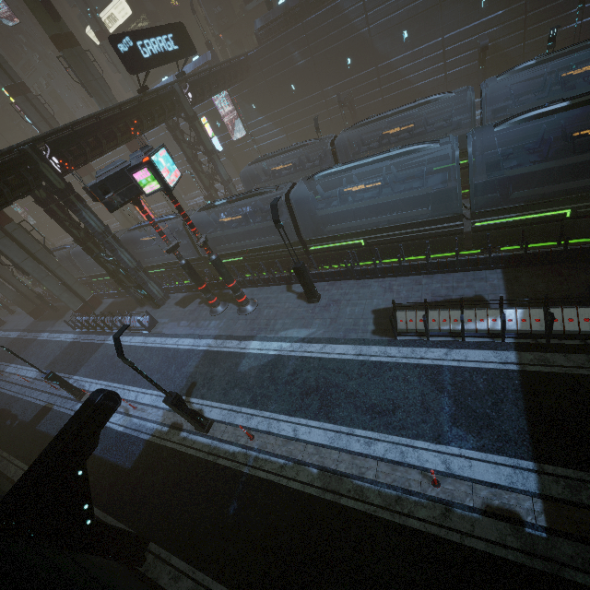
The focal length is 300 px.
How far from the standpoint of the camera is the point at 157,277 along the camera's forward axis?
24.6 metres

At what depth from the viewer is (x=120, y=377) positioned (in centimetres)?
1795

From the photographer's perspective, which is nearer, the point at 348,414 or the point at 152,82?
the point at 348,414

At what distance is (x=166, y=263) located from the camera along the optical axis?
23.4 m

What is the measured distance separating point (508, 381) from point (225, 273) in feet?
43.5

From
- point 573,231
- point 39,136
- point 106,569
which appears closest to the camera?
point 106,569

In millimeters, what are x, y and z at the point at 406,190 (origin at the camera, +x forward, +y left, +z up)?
(14531, -5472, 5154)

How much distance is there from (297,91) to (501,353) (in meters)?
35.2

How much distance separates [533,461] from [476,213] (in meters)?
9.52

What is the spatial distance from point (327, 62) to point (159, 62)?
1846 centimetres

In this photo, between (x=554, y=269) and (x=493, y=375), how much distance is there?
556 centimetres

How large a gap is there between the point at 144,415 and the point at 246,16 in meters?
51.1

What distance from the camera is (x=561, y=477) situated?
726 cm

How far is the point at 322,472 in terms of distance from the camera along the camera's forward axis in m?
9.54

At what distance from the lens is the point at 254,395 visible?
12.9 meters

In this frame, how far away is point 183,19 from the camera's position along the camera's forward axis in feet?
166

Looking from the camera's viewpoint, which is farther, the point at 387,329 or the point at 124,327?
the point at 387,329

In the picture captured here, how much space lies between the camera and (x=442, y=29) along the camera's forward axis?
26.4m

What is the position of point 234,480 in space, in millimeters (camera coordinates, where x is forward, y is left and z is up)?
(10453, 2140, -6582)

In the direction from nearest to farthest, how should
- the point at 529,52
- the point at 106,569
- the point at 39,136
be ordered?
the point at 106,569 < the point at 39,136 < the point at 529,52

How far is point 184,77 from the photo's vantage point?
23859mm

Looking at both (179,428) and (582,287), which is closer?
(582,287)

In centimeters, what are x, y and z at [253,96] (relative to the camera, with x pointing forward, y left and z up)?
(3559, 506, 2397)
